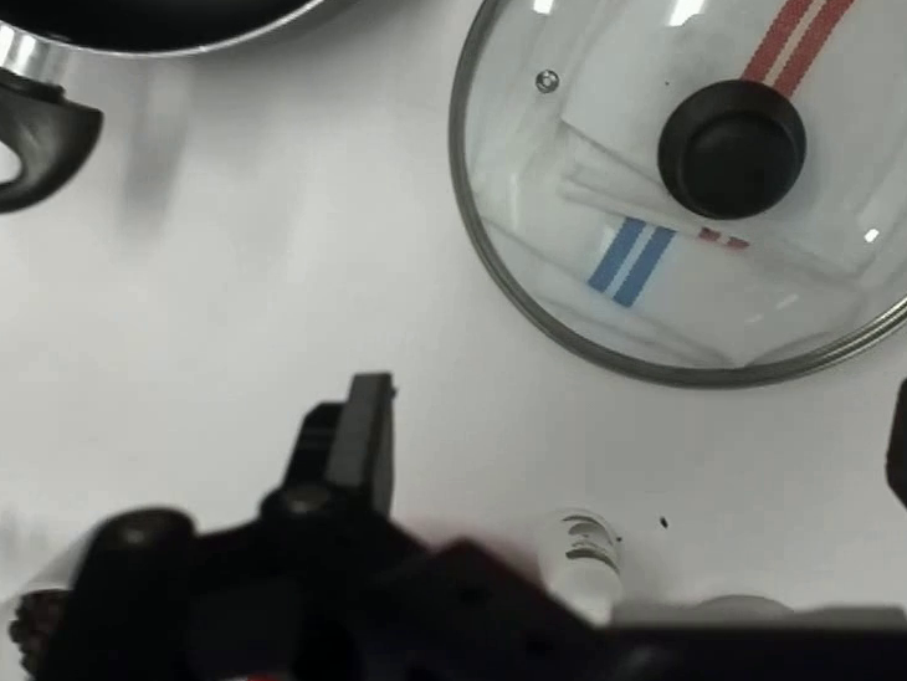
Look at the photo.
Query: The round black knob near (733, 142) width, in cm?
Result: 6.0 cm
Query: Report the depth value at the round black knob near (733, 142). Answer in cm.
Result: 38.3 cm
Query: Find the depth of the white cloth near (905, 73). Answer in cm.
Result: 41.2 cm
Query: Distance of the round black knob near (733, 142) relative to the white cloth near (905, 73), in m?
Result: 0.098 m
